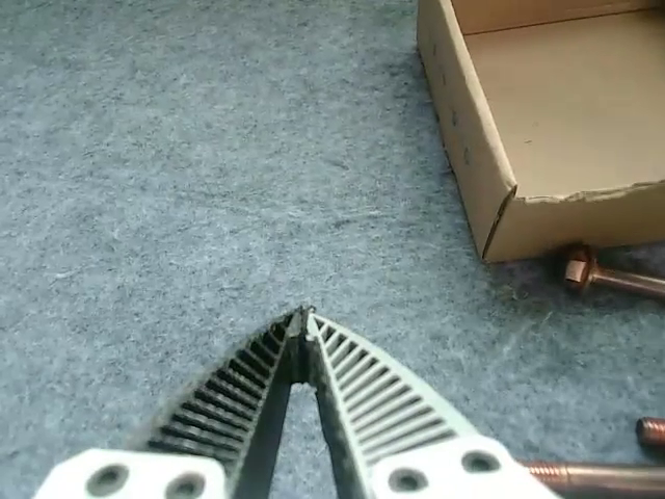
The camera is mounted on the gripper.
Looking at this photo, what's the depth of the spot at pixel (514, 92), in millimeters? approx. 249 millimeters
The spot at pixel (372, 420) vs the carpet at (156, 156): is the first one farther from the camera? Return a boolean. false
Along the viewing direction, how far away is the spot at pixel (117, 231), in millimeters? approx. 231 millimeters
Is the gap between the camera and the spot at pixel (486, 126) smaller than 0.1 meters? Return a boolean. false
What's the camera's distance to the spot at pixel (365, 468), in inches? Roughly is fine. approx. 3 inches
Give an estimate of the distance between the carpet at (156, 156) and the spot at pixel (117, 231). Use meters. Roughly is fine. approx. 0.05 meters
